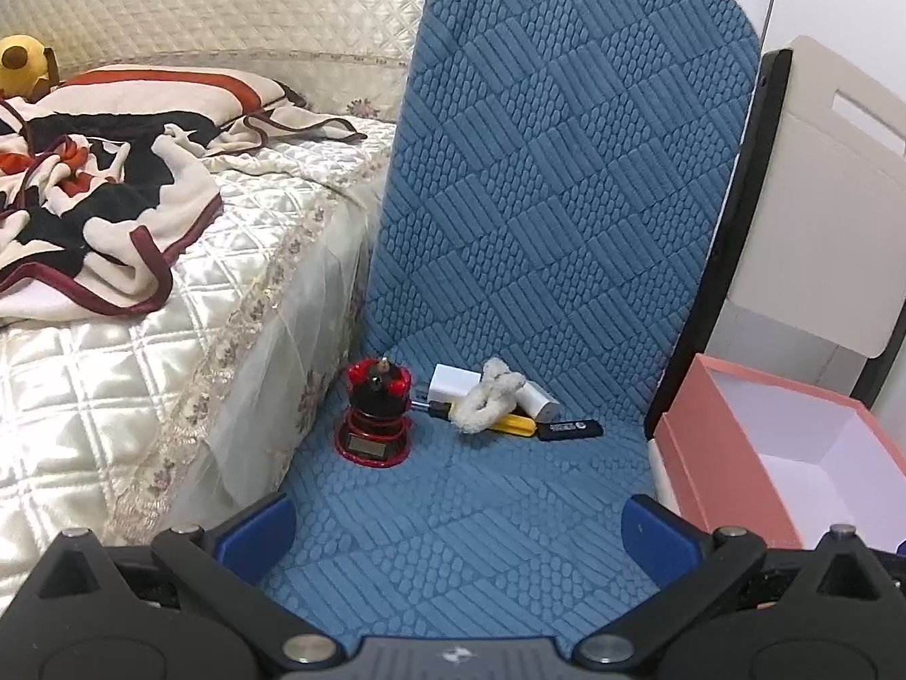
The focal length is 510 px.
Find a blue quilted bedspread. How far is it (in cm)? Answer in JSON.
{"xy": [578, 95], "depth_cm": 47.1}
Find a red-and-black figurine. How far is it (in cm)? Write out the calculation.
Position in the image: (372, 436)
Edge pixels: (370, 466), (376, 358)
Apparent span = sqrt((376 - 370)^2 + (466 - 358)^2) = 108 px
True span: about 10.5 cm
Depth = focal length * true span / apparent span = 510 * 10.5 / 108 = 49.6 cm
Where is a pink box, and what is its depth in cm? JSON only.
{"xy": [755, 473], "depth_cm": 36.1}
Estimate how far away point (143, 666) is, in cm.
4.8
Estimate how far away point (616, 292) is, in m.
0.553
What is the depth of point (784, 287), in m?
0.510
